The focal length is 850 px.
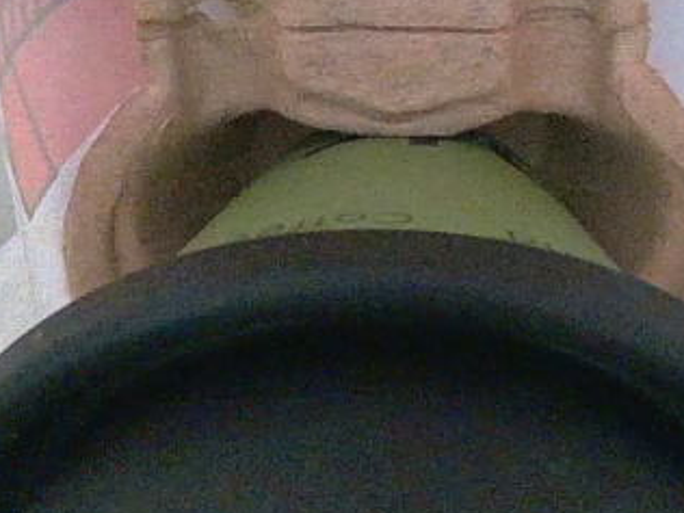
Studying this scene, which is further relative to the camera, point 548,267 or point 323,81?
point 323,81

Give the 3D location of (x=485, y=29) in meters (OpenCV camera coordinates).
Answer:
(0.019, -0.030, 0.109)

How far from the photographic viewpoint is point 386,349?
0.204ft

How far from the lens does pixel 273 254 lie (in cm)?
6.3

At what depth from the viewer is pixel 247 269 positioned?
0.062 m

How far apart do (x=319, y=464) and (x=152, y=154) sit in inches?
2.82

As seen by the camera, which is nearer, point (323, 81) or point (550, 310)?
point (550, 310)

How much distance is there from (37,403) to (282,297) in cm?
2.0

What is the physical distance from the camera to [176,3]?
0.109 meters

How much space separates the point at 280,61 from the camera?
0.359 feet

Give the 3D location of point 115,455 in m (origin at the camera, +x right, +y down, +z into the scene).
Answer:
(-0.016, 0.014, 0.062)

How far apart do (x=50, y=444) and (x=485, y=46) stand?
0.072m

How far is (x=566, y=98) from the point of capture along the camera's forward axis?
11.3cm

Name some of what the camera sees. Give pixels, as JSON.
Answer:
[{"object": "cup", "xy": [392, 208]}, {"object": "carrier", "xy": [392, 24]}]

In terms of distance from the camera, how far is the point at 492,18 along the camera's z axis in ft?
0.355

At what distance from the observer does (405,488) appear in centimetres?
5.3
